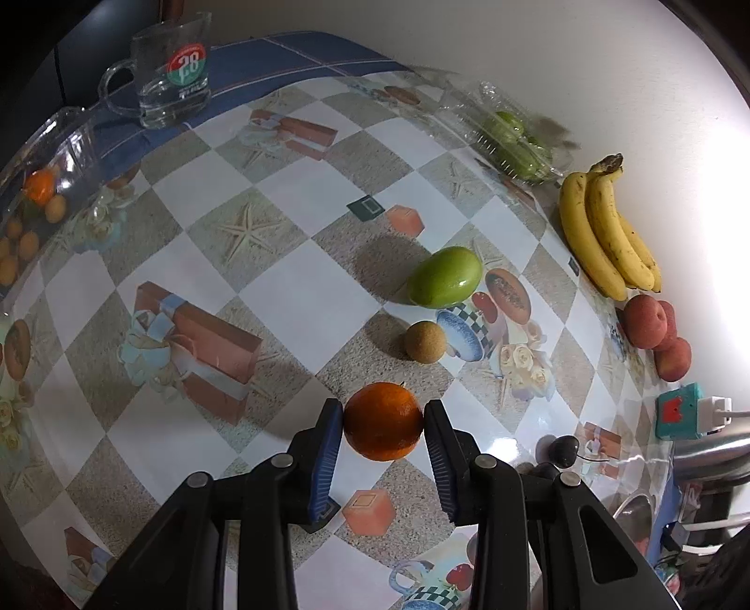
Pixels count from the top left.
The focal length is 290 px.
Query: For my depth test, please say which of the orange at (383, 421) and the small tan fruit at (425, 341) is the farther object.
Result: small tan fruit
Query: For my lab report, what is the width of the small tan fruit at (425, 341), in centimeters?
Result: 2.5
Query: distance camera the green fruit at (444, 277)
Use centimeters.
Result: 16.4
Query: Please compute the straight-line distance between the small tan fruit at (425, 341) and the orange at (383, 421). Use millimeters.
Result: 61
